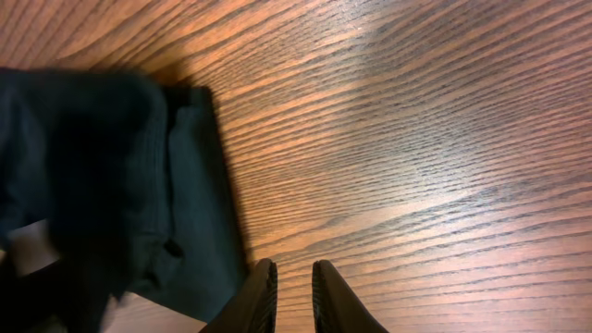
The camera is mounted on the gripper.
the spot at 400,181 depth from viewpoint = 16.1 centimetres
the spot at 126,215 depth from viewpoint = 22.8 centimetres
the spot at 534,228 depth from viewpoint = 14.9 centimetres
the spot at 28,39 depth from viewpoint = 19.8 centimetres
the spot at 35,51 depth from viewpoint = 20.1 centimetres
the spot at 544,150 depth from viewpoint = 13.1 centimetres
